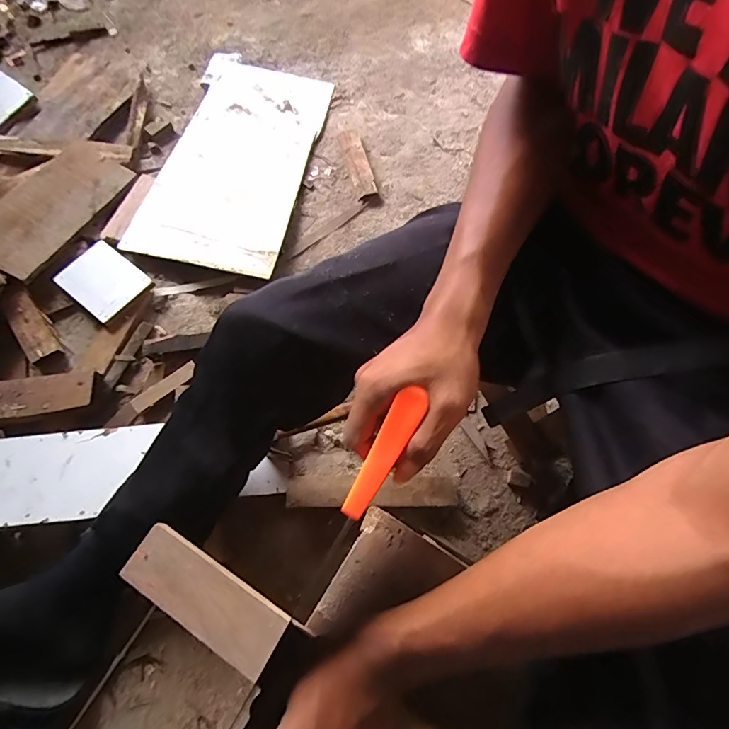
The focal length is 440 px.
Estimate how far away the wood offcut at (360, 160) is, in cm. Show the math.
Opposite edges: (346, 130), (368, 197)
Real size ≈ 14.3 cm
Size in pixels = sqrt((368 - 346)^2 + (197 - 130)^2) = 71 px
Distance from the camera = focal length * real size / size in pixels = 440 * 14.3 / 71 = 88.6 cm
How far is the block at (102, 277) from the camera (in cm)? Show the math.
Opposite edges: (78, 256), (127, 305)
Real size ≈ 11.6 cm
Size in pixels = sqrt((127 - 78)^2 + (305 - 256)^2) = 69 px
Distance from the camera = focal length * real size / size in pixels = 440 * 11.6 / 69 = 74.0 cm
